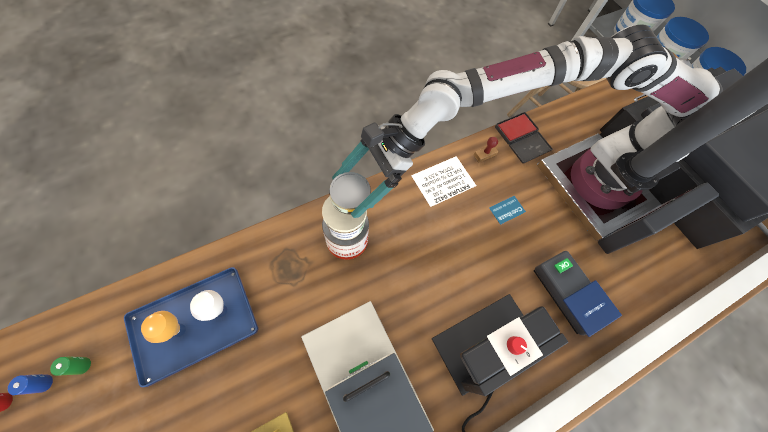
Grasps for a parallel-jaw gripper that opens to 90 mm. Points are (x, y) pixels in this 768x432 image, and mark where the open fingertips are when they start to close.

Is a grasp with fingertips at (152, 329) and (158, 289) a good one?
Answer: No

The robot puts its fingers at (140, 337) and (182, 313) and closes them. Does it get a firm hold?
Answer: Yes

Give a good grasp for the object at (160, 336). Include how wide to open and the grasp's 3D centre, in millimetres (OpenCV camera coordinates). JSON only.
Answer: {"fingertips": [[154, 348], [171, 306]], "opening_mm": 79, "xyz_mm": [-429, 216, 659]}

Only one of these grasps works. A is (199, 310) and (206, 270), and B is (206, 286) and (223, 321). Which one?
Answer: B

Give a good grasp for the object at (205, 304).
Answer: [[198, 325], [219, 287]]

